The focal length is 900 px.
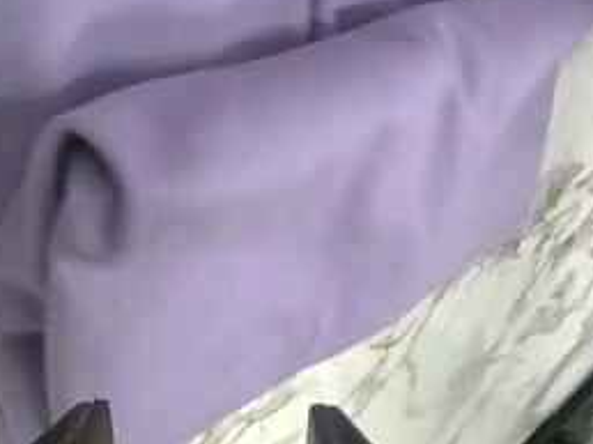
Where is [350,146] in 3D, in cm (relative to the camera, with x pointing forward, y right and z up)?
(20.9, 1.2, 1.7)

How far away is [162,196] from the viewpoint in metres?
0.163

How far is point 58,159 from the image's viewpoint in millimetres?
159

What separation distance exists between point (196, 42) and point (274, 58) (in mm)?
18

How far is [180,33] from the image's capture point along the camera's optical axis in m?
0.198

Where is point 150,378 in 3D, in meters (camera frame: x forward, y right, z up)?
(0.199, -0.033, -0.035)

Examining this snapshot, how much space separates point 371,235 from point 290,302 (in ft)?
0.094

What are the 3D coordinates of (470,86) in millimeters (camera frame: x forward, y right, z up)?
(242, 45, 35)

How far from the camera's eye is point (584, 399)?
0.651m

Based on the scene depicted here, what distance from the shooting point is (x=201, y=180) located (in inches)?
6.71

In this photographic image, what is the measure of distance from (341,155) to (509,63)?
73mm

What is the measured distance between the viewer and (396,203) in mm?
241

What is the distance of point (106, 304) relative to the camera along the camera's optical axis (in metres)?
0.177

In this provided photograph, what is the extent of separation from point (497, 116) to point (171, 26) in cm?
10.4

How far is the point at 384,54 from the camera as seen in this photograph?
0.722ft

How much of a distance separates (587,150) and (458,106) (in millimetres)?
253

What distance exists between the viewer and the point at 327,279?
9.67 inches
